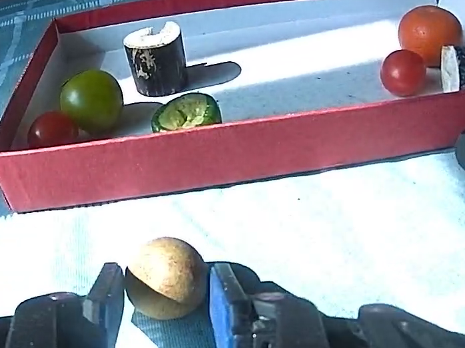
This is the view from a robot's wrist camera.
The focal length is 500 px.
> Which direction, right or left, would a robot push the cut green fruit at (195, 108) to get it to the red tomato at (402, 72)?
Right
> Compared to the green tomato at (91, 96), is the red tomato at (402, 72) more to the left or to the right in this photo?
Right
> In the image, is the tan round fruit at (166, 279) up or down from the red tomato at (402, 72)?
Down
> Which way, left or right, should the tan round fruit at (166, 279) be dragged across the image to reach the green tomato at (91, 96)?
Left
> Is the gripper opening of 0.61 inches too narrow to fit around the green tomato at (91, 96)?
Yep
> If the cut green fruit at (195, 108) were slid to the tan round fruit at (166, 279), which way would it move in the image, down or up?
Down
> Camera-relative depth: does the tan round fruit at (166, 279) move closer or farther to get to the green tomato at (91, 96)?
Farther
